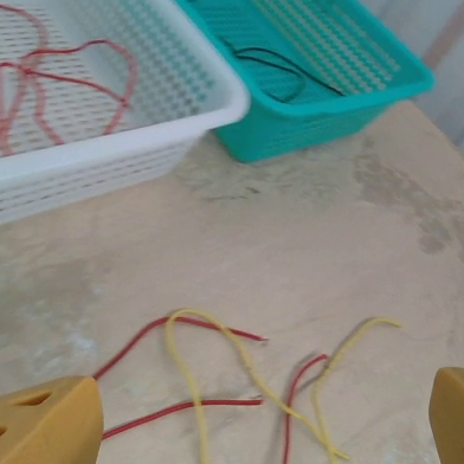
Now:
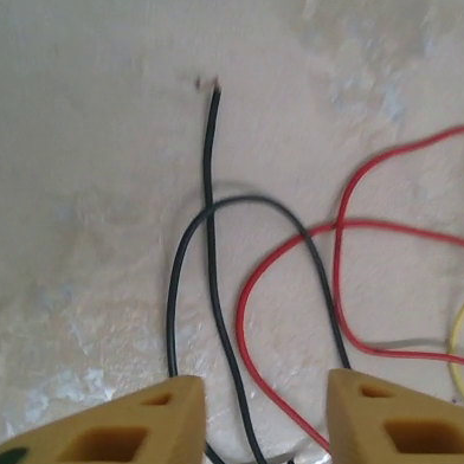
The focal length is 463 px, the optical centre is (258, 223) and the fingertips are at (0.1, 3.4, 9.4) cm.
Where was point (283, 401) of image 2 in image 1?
out of view
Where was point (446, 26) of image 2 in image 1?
[106, 268]
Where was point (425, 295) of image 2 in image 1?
[172, 463]
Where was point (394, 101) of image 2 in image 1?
[84, 340]
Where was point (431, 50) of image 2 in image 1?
[100, 290]
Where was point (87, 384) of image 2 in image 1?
out of view
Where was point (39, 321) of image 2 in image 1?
out of view
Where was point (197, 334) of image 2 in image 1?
out of view
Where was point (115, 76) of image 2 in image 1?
out of view
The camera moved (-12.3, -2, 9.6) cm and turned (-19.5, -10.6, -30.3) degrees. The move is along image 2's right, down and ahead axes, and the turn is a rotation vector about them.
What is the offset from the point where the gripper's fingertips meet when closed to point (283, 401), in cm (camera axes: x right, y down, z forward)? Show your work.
In image 1: out of view, so can't triangulate
Depth ≈ 18.7 cm
Right of the camera = (x - centre x) * depth / focal length = (283 - 258) * 18.7 / 463 = 1.0 cm
Down from the camera = (y - centre y) * depth / focal length = (401 - 223) * 18.7 / 463 = 7.2 cm
From the fingertips = (right, down, depth) - fingertips = (1.0, 7.2, 18.7) - (0.1, 3.4, 9.4) = (0.9, 3.8, 9.3) cm
Between the fingers? no
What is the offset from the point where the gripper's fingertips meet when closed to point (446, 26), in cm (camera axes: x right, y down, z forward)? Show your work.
In image 1: (106, 268)
Lens distortion: small
Corrected for the turn = (106, 268) rotated by (19.5, 10.6, 30.3) degrees = (228, 54)
Shift in x = 228 - 446 = -218 px
Pixels from centre = 228 - 258 = -30 px
Depth = (focal length * move right - pixels from centre * move ahead) / shift = (463 * (-12.3) - (-30) * 9.6) / (-218) = (-5694.9 - (-288)) / (-218) = -5406.9 / (-218) = 24.8 cm
Right of the camera = (x - centre x) * depth / focal length = (446 - 258) * 24.8 / 463 = 10.1 cm
Down from the camera = (y - centre y) * depth / focal length = (26 - 223) * 24.8 / 463 = -10.6 cm
From the fingertips = (right, down, depth) - fingertips = (10.1, -10.6, 24.8) - (0.1, 3.4, 9.4) = (10.0, -14.0, 15.4) cm
Between the fingers? no
